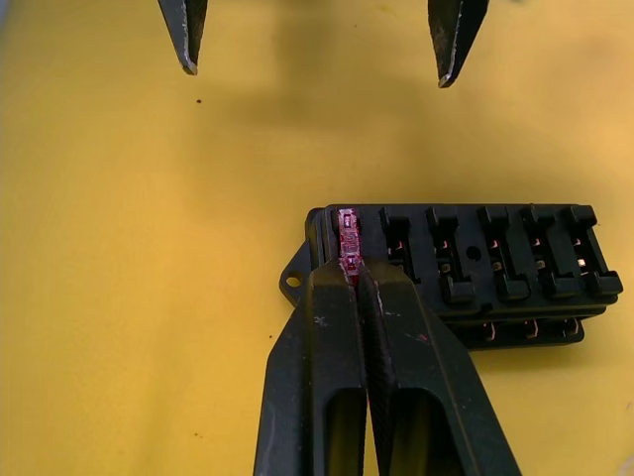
(1) please estimate depth for the black rectangular plastic fuse box at (495, 263)
Answer in cm.
Solution: 12.1 centimeters
(2) please estimate depth for the small red plastic fuse at (348, 234)
Answer in cm.
Solution: 10.9 centimeters
(3) please estimate depth for the spot at (433, 216)
Answer in cm.
Solution: 11.9 centimeters
